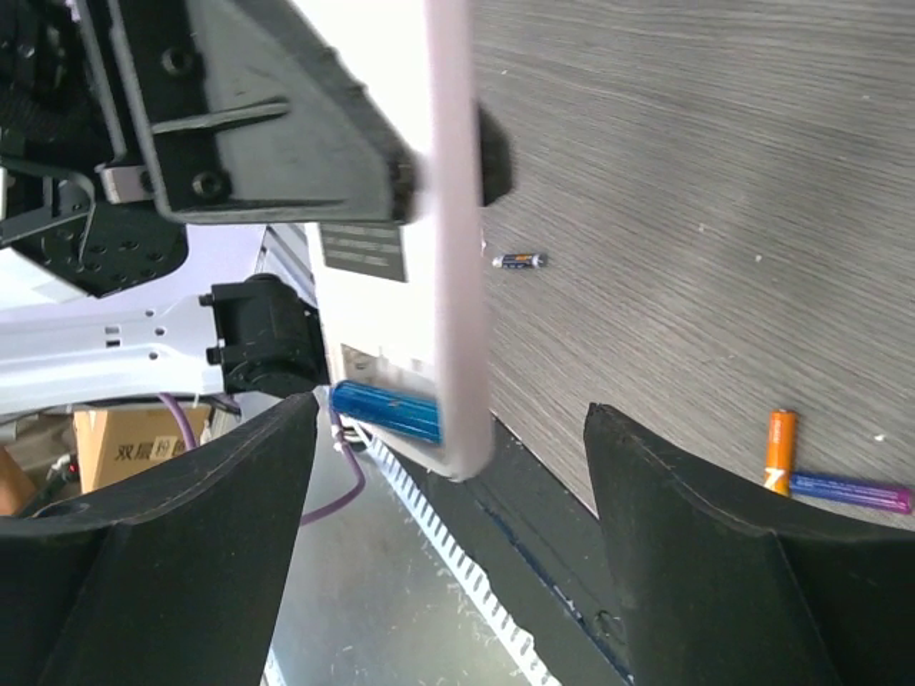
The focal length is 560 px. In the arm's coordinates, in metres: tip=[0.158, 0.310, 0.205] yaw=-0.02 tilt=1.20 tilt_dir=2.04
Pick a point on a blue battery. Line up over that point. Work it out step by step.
Blue battery: at (395, 410)
Going straight down, the gripper lands at: (449, 410)
Gap right in the image ≈ 0.004 m
Gap up in the image ≈ 0.000 m
Image right, in the arm's axes = (cos(yaw), sin(yaw)) = (cos(-0.02), sin(-0.02)) = (1.000, -0.020)
Image up, in the arm's axes = (-sin(yaw), cos(yaw)) = (0.020, 1.000)
Move = gap right · image right + gap up · image up = 0.004 · (1.000, -0.020) + 0.000 · (0.020, 1.000) = (0.004, 0.000) m
New position = tip + move = (0.158, 0.310) + (0.004, 0.000) = (0.162, 0.310) m
Length of the move = √(0.004² + 0.000²) = 0.004 m
Lined up before the move (within 0.02 m)? 0.004 < 0.02, so yes
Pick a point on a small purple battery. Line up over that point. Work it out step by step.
Small purple battery: at (847, 492)
Going straight down, the gripper lands at: (449, 410)
Gap right in the image ≈ 0.039 m
Gap up in the image ≈ -0.035 m
Image right, in the arm's axes = (cos(yaw), sin(yaw)) = (cos(-0.02), sin(-0.02)) = (1.000, -0.020)
Image up, in the arm's axes = (-sin(yaw), cos(yaw)) = (0.020, 1.000)
Move = gap right · image right + gap up · image up = 0.039 · (1.000, -0.020) + (-0.035) · (0.020, 1.000) = (0.038, -0.036) m
New position = tip + move = (0.158, 0.310) + (0.038, -0.036) = (0.196, 0.274) m
Length of the move = √(0.038² + (-0.036)²) = 0.052 m
Lined up before the move (within 0.02 m)? 0.052 ≥ 0.02, so no
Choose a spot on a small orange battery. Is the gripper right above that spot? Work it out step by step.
Small orange battery: at (782, 420)
Going straight down, the gripper lands at: (449, 410)
Gap right in the image ≈ 0.015 m
Gap up in the image ≈ -0.006 m
Image right, in the arm's axes = (cos(yaw), sin(yaw)) = (cos(-0.02), sin(-0.02)) = (1.000, -0.020)
Image up, in the arm's axes = (-sin(yaw), cos(yaw)) = (0.020, 1.000)
Move = gap right · image right + gap up · image up = 0.015 · (1.000, -0.020) + (-0.006) · (0.020, 1.000) = (0.015, -0.006) m
New position = tip + move = (0.158, 0.310) + (0.015, -0.006) = (0.173, 0.304) m
Length of the move = √(0.015² + (-0.006)²) = 0.016 m
Lined up (within 0.02 m)? 0.016 < 0.02, so yes
